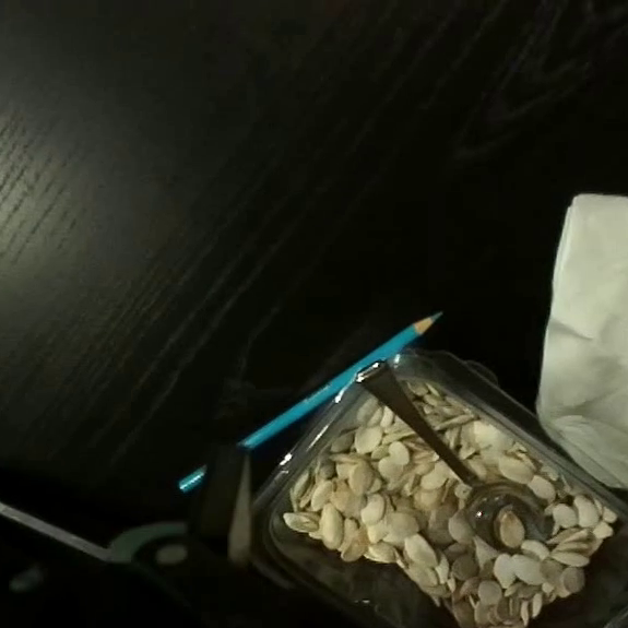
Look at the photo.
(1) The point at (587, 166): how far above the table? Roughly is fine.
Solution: It's 0cm up.
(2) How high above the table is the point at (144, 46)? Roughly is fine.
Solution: It's 0cm up.
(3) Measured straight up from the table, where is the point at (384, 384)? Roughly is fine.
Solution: Its height is 7cm.
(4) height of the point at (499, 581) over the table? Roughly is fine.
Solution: Its height is 3cm.
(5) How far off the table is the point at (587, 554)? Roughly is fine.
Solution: Its height is 3cm.
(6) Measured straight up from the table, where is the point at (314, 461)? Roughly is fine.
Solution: Its height is 4cm.
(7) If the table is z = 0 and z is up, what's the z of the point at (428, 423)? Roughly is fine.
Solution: It's 5cm up.
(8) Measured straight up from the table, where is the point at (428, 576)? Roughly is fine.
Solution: Its height is 4cm.
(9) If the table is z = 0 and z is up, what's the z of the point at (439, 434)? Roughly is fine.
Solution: Its height is 5cm.
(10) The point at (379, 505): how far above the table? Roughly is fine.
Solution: It's 3cm up.
